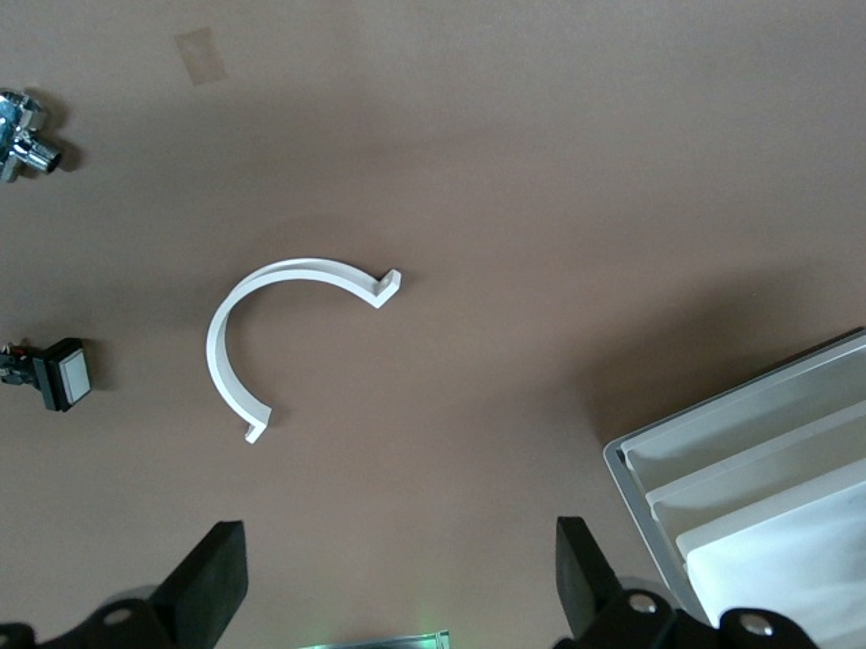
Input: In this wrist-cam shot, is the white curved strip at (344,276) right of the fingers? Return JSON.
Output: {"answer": false}
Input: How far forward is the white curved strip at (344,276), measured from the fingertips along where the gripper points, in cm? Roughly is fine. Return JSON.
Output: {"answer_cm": 24}
